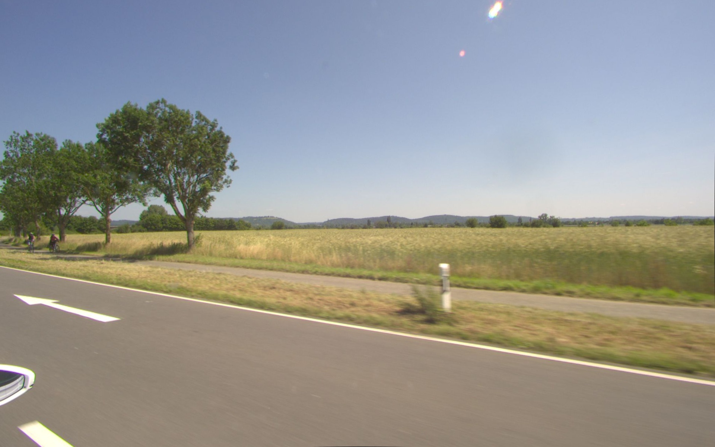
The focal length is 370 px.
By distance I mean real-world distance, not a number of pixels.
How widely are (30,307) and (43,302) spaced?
1.15ft

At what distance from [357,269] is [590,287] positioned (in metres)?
8.22

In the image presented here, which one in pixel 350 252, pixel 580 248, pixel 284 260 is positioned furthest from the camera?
pixel 284 260

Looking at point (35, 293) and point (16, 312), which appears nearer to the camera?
point (16, 312)

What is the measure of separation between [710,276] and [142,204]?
132ft

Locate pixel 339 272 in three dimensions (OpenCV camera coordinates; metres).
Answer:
(-0.70, 1.57, 14.16)

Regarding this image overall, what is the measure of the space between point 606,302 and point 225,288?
378 inches

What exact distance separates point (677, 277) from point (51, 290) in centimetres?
1674

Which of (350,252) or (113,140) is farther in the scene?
(113,140)

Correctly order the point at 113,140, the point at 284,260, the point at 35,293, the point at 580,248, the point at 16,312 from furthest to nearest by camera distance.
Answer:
the point at 113,140
the point at 284,260
the point at 580,248
the point at 35,293
the point at 16,312

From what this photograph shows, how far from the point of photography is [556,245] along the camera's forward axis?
12234mm

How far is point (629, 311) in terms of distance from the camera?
7.87 meters

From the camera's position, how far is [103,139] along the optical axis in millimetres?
22521

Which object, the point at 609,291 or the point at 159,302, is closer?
the point at 159,302

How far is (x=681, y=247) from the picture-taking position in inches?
438

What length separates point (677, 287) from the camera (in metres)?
9.97

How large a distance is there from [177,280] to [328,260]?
7.63 meters

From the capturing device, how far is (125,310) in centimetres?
719

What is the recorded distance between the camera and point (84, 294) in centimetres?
890

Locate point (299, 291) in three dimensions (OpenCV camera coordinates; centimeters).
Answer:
(-153, 154, 950)

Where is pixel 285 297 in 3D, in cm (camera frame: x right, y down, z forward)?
(-167, 148, 839)

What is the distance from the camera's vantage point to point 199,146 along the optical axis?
22.5 metres

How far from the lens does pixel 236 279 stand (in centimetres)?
1200
